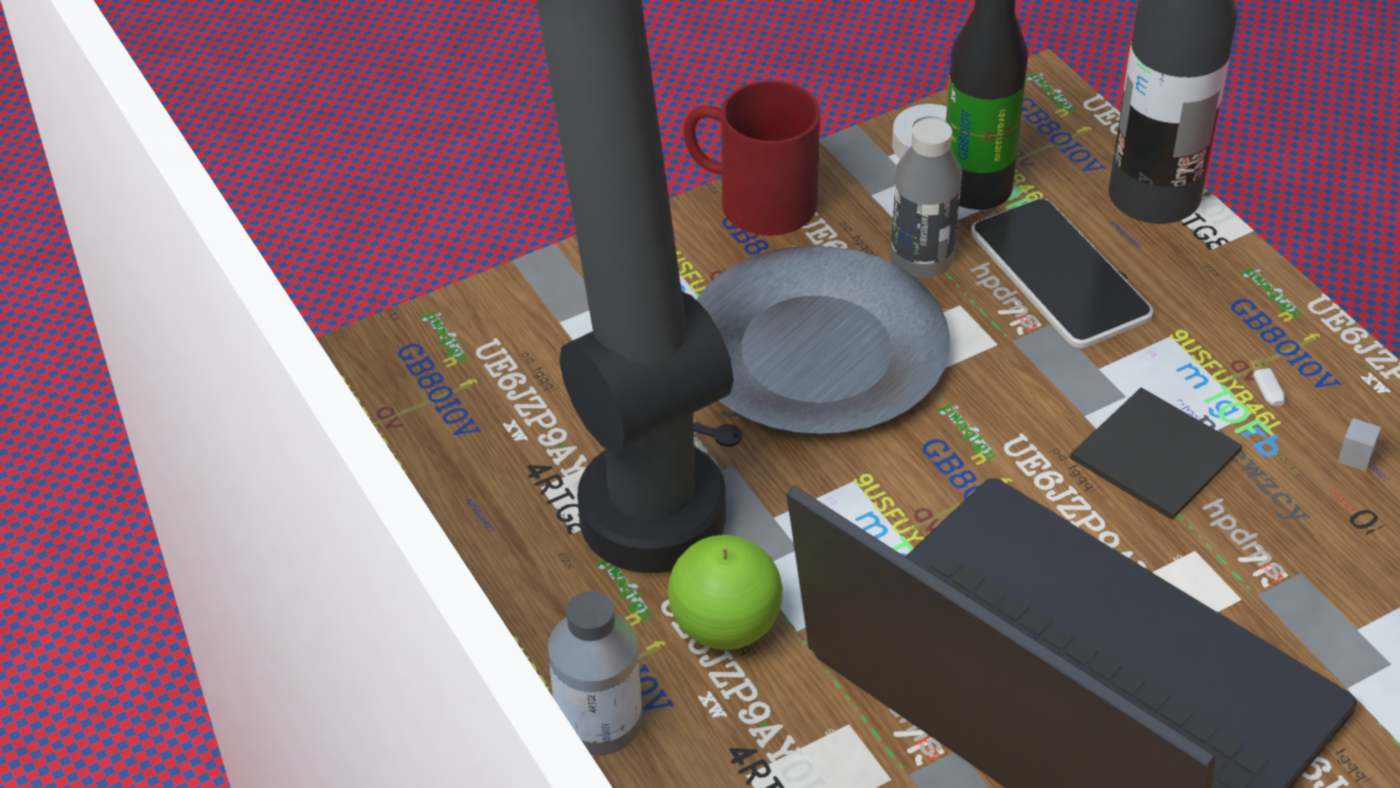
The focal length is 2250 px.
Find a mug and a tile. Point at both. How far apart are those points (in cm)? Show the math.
Mug: at (759, 169), depth: about 177.3 cm
Tile: at (1156, 452), depth: about 164.6 cm
Difference across the image: about 36.2 cm
Depth difference = 177.3 - 164.6 = 12.7 cm
Distance = sqrt(difference across the image^2 + depth difference^2) = sqrt(36.2^2 + 12.7^2) = 38.4 cm
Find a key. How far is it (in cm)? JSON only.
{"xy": [721, 433], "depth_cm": 166.9}
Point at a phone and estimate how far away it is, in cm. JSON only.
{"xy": [1061, 273], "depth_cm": 177.6}
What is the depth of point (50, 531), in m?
2.767
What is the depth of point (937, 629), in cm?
135.9
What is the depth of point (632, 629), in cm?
144.2
